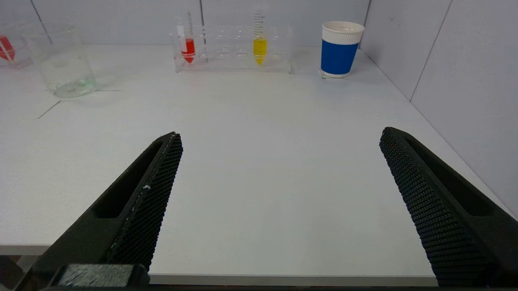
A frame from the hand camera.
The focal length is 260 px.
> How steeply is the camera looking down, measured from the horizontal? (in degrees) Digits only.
38
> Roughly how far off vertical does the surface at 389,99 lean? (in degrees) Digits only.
90
